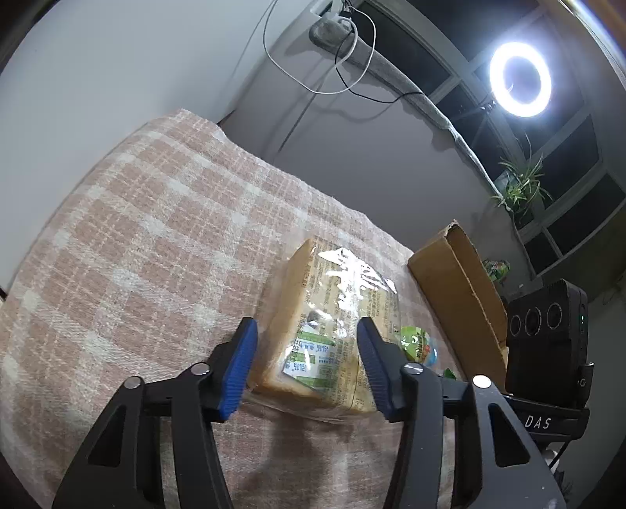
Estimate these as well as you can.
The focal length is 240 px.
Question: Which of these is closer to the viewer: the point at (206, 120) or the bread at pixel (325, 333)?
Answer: The bread at pixel (325, 333)

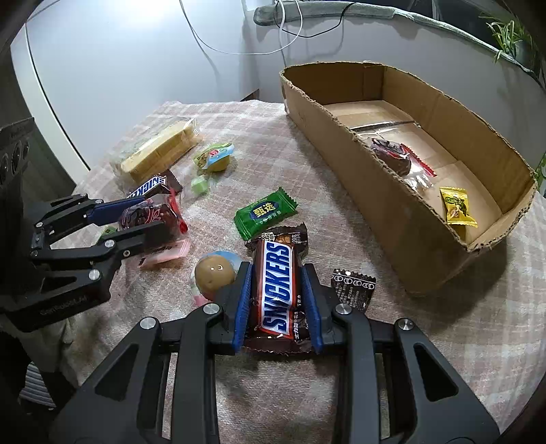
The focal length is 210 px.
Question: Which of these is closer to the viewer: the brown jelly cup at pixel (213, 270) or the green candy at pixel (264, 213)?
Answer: The brown jelly cup

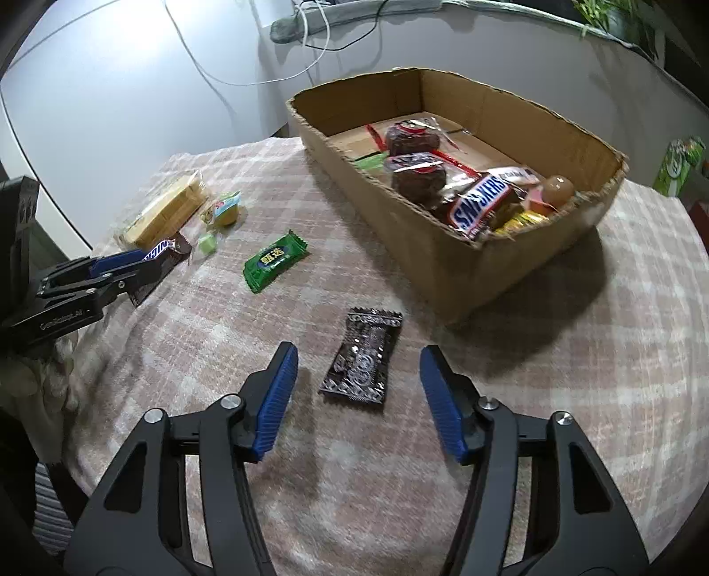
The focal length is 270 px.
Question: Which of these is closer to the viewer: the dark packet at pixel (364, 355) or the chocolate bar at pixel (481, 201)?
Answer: The dark packet

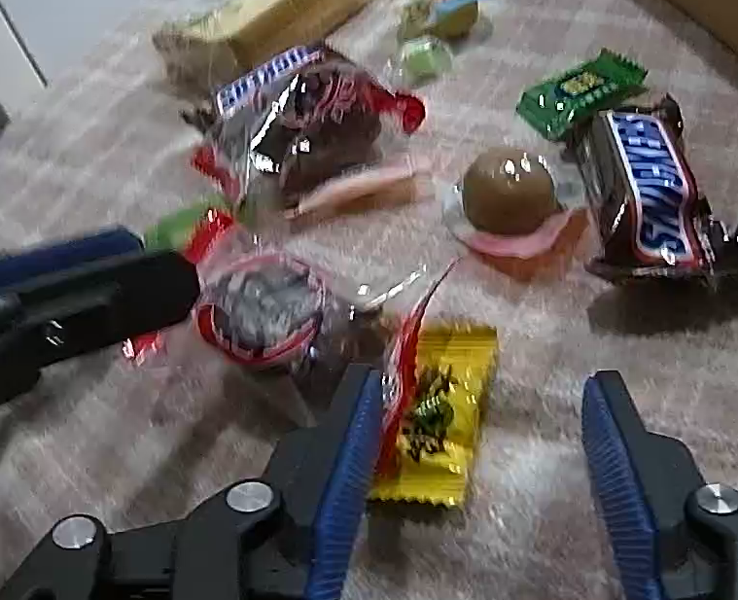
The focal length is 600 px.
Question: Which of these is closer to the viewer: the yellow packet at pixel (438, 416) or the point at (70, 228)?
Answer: The yellow packet at pixel (438, 416)

